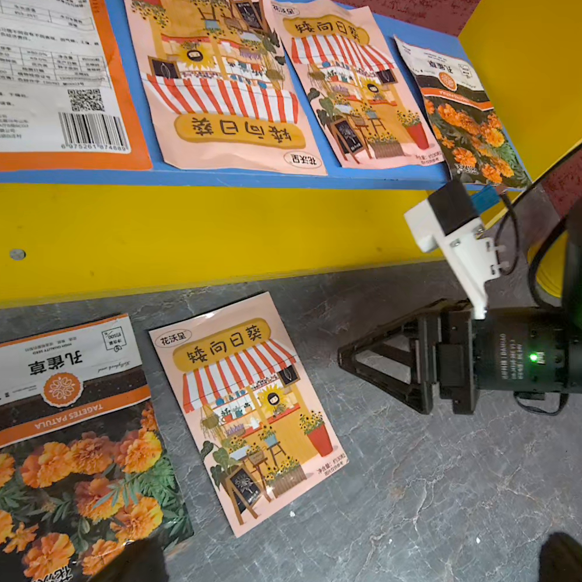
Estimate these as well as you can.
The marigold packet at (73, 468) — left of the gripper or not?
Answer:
Yes
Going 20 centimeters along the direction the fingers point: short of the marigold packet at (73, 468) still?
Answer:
No
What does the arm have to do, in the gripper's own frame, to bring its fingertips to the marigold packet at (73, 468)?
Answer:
19.6 centimeters left; 11.7 centimeters down; 14.6 centimeters forward
